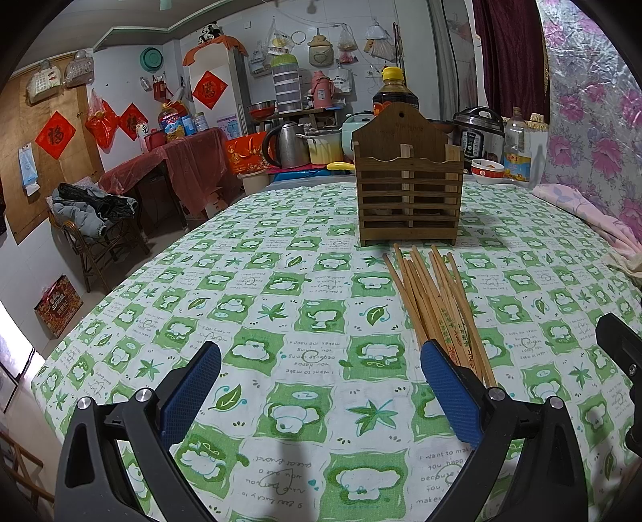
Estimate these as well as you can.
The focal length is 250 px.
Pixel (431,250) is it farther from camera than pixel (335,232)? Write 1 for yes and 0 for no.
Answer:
0
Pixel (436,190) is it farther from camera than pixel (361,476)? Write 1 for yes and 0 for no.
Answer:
1
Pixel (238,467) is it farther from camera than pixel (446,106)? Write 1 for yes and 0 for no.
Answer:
0
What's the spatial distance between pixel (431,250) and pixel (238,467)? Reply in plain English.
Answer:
Roughly 0.305 m in a straight line.
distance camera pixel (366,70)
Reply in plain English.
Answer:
1.733 m.
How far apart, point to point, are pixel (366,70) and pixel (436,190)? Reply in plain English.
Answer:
I get 2.343 m.
